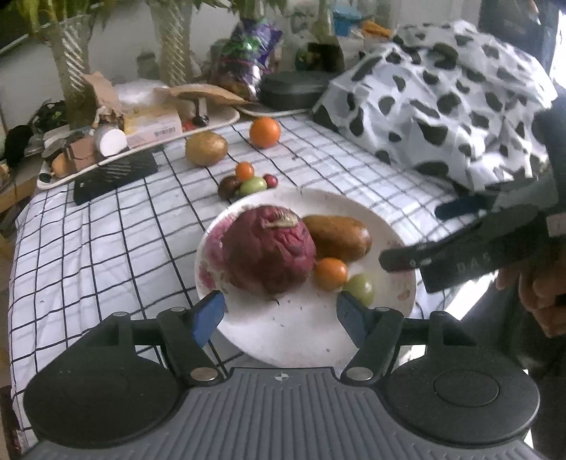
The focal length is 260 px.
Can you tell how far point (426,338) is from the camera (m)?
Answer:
About 0.080 meters.
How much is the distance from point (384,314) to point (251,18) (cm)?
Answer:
About 69.5 centimeters.
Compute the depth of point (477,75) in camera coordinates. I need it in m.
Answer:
About 0.434 meters.
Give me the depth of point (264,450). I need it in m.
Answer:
About 0.037 meters.
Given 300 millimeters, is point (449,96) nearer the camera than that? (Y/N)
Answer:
N.
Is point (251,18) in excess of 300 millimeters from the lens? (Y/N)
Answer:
Y.
